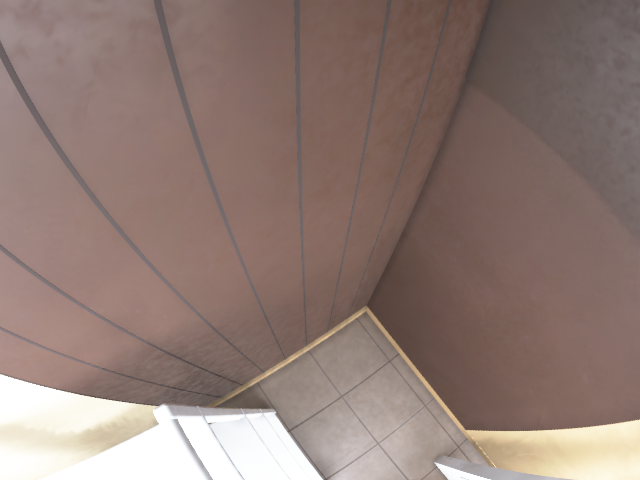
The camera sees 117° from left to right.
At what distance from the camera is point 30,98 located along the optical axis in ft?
0.705

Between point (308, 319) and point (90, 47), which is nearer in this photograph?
point (90, 47)

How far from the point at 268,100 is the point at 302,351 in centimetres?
195.8

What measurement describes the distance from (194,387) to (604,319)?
1.726 meters

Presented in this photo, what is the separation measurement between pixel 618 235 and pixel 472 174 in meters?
0.494

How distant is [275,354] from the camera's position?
1789 millimetres

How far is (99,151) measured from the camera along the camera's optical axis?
33.0 centimetres

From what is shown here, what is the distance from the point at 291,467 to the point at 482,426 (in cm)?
123.3

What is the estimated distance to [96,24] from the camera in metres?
0.213

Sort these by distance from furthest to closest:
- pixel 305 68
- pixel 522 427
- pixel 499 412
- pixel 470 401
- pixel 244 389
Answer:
pixel 244 389
pixel 470 401
pixel 499 412
pixel 522 427
pixel 305 68

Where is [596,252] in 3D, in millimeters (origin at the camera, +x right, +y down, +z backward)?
(738, 33, -603)

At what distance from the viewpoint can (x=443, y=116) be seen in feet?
2.686

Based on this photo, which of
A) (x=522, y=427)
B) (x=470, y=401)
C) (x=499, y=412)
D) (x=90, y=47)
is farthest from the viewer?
(x=470, y=401)

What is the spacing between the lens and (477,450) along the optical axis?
1.787m

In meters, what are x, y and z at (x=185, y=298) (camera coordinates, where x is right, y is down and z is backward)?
(-0.340, 0.148, -0.730)

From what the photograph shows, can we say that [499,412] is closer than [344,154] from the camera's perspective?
No

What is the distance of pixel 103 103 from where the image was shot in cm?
28.9

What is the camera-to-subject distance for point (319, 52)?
429 mm

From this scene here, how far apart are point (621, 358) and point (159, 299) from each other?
1.336 metres

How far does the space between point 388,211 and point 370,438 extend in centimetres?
169.7

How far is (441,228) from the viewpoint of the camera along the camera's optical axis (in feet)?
3.821

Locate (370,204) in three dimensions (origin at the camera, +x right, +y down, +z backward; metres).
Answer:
(0.160, -0.112, -0.974)

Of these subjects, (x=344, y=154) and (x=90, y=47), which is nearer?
(x=90, y=47)
